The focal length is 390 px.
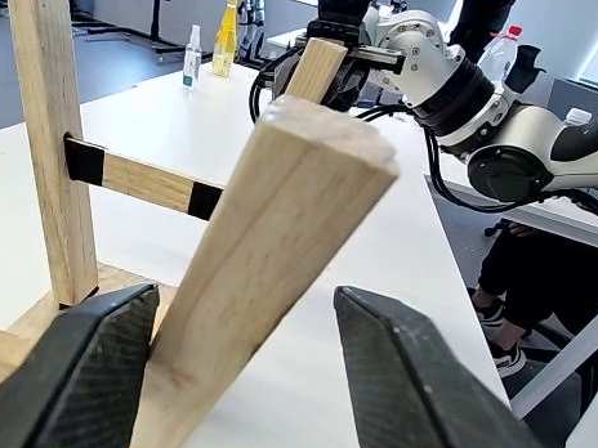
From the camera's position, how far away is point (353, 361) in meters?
0.082

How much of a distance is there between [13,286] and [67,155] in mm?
183

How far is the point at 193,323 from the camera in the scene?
3.38 inches

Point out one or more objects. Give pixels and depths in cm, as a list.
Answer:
- crossbar (147, 183): 20.8 cm

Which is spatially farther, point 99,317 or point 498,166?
point 498,166

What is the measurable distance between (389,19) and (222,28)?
0.927 metres

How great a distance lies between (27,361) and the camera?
0.055 meters

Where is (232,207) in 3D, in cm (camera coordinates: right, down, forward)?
(-1.3, -0.3, 7.5)

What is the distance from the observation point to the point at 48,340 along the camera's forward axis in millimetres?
59

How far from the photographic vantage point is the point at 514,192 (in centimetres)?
39.1

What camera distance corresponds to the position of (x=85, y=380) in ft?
0.184

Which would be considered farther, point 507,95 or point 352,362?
point 507,95

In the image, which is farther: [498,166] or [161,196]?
[498,166]

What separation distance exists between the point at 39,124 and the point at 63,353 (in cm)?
16.5

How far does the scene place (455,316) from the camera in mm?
465

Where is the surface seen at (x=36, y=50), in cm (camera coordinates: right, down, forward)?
(-10.9, -7.2, 16.3)

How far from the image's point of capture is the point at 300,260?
0.078m

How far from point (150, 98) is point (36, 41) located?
763mm
